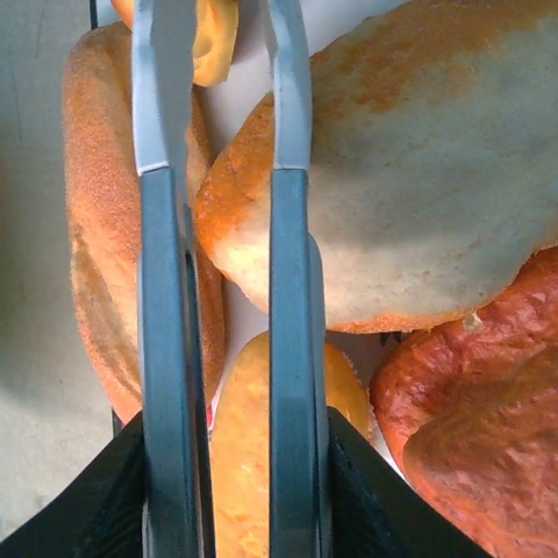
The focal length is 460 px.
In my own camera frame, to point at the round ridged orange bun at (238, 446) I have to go down.
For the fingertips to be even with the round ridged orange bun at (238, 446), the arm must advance 5.0 cm.
